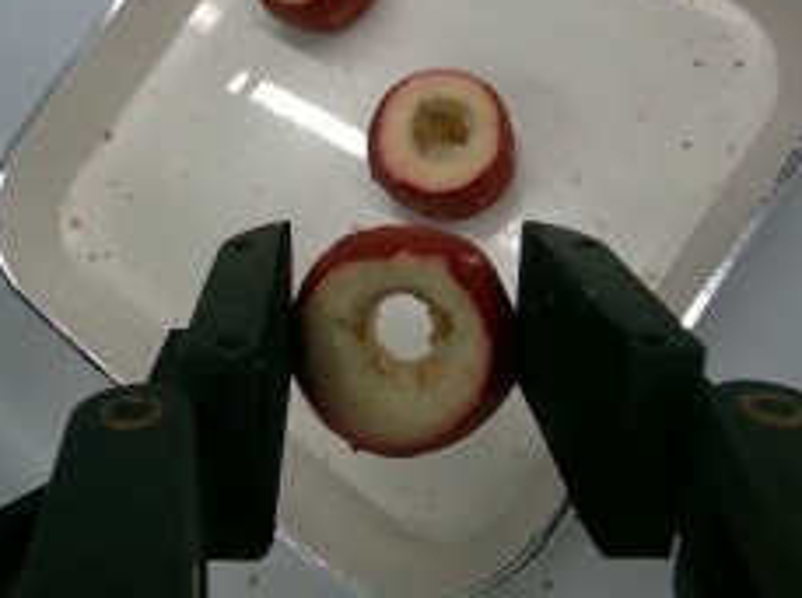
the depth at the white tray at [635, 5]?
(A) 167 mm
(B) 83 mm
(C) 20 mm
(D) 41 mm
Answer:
(A) 167 mm
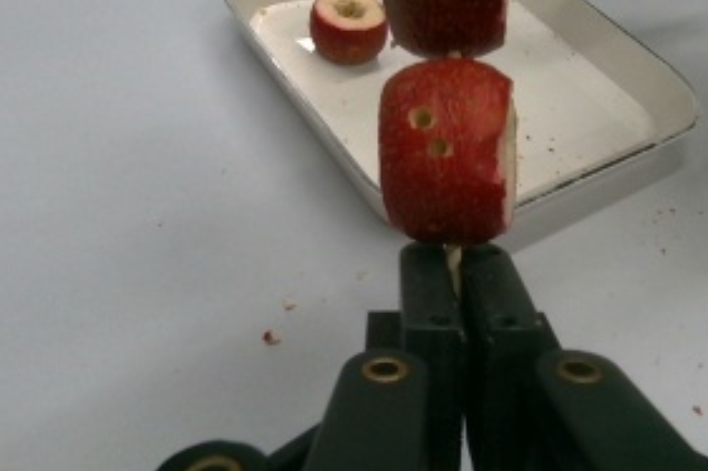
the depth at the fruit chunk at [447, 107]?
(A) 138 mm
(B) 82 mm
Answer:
(B) 82 mm
